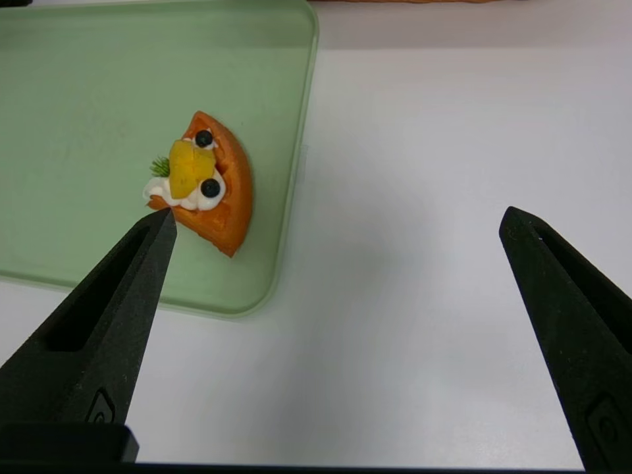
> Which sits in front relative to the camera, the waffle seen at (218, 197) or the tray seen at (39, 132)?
the waffle
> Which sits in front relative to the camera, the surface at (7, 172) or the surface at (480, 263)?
the surface at (480, 263)
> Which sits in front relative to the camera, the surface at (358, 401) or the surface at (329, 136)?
the surface at (358, 401)
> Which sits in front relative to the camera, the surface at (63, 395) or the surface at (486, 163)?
the surface at (63, 395)
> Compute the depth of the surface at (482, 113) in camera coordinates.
approximately 31.8 centimetres
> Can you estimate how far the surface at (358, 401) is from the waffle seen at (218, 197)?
approximately 16.9 centimetres
